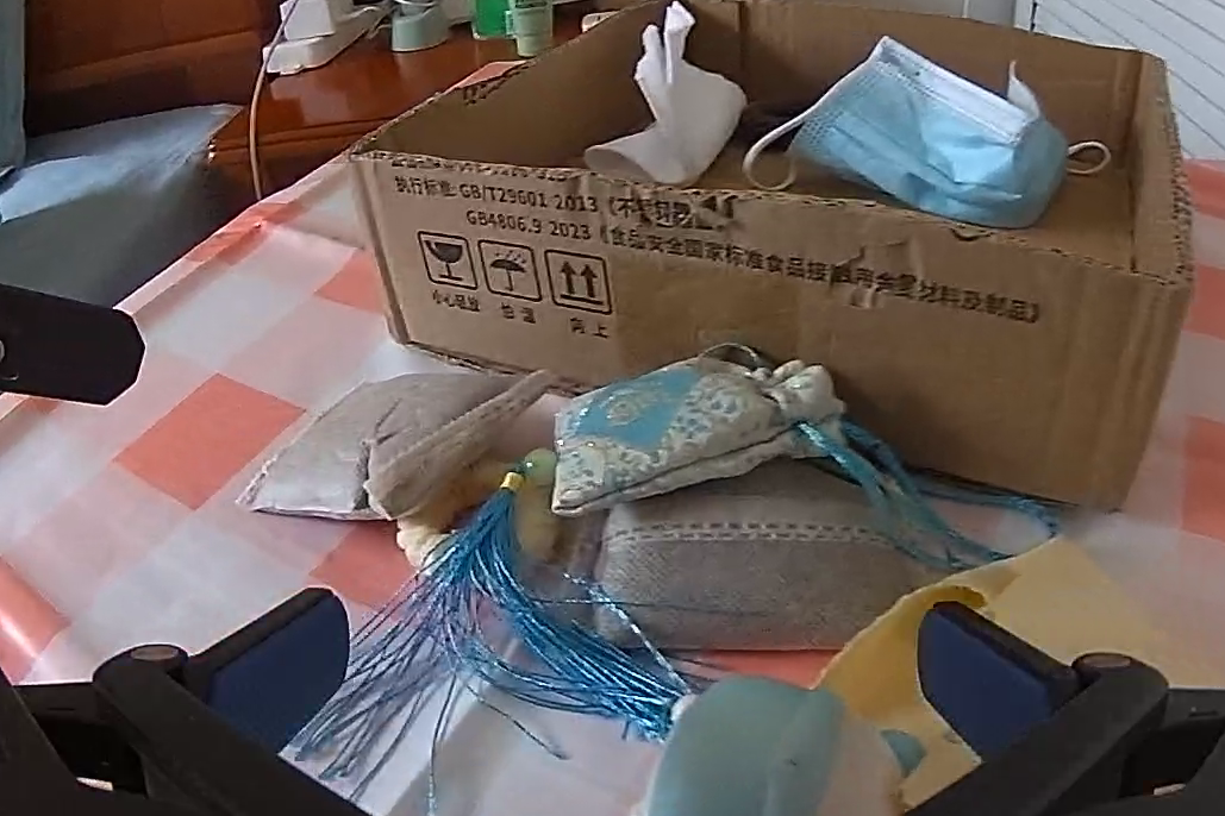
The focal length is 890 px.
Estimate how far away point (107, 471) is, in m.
0.280
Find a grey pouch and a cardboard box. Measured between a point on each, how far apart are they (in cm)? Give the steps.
Grey pouch: pixel (775, 556), depth ≈ 21.3 cm
Cardboard box: pixel (1007, 357), depth ≈ 20.9 cm
Difference across the image ≈ 7.6 cm
Depth difference = 21.3 - 20.9 = 0.4 cm
Straight-line distance = √(difference across the image² + depth difference²) = √(7.6² + 0.4²) = 7.6 cm
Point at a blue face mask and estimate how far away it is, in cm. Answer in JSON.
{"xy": [954, 148], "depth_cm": 32.4}
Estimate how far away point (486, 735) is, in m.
0.193
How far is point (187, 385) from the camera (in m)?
0.317
